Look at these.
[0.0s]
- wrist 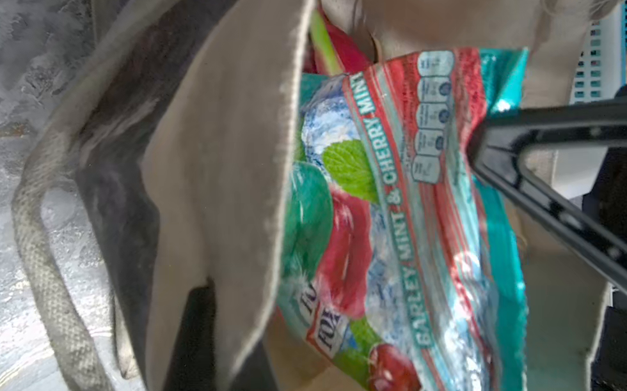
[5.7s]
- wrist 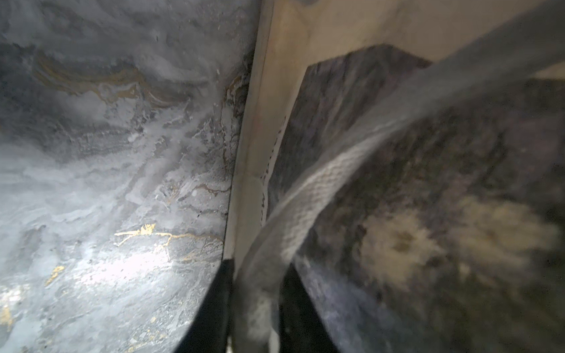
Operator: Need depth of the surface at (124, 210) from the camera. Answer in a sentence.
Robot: The surface at (124, 210) appears at a camera distance of 0.151 meters.
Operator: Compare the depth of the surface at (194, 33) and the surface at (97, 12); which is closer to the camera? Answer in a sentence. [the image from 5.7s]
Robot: Of the surface at (194, 33) and the surface at (97, 12), the one in front from the camera's view is the surface at (97, 12).
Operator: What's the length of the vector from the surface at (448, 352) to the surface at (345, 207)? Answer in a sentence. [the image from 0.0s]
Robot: The distance of the surface at (448, 352) from the surface at (345, 207) is about 0.050 meters.
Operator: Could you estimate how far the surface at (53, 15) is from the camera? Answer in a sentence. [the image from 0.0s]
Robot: Looking through the camera, the surface at (53, 15) is about 0.236 meters away.
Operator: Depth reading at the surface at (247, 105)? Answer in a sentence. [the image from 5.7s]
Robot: The distance between the lens and the surface at (247, 105) is 0.210 meters.
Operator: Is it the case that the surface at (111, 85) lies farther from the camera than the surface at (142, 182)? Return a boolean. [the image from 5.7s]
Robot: False
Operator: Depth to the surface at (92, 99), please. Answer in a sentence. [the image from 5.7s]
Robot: From the look of it, the surface at (92, 99) is 0.128 meters from the camera.
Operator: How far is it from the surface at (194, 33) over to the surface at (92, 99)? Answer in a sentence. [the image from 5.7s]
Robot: distance from the surface at (194, 33) to the surface at (92, 99) is roughly 0.086 meters
